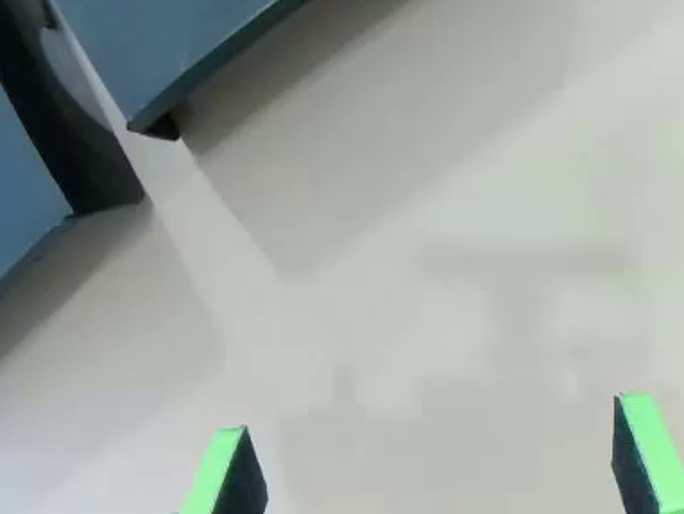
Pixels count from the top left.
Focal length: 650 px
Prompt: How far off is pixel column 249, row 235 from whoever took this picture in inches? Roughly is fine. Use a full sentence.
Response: In this image, the depth of pixel column 249, row 235 is roughly 11 inches.

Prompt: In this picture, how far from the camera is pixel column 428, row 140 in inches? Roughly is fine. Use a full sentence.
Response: The distance from the camera to pixel column 428, row 140 is 10 inches.

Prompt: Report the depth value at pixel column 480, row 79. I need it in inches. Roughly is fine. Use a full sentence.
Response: Pixel column 480, row 79 sits 10 inches from the camera.

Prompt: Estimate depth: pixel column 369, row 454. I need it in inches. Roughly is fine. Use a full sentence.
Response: From the look of it, pixel column 369, row 454 is 10 inches from the camera.

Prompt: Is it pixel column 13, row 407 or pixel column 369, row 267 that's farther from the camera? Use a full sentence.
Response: From the camera's viewpoint, the farther of pixel column 13, row 407 and pixel column 369, row 267 is pixel column 13, row 407.

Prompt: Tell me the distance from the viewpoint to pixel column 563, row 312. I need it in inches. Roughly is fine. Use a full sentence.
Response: The camera is separated from pixel column 563, row 312 by 9 inches.

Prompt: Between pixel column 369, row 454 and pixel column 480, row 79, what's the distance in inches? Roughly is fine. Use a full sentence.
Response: The 3D distance between pixel column 369, row 454 and pixel column 480, row 79 comes to 6 inches.

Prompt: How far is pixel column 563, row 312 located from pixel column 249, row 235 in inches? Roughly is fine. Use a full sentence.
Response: Measured point to point, pixel column 563, row 312 and pixel column 249, row 235 are 5 inches apart.

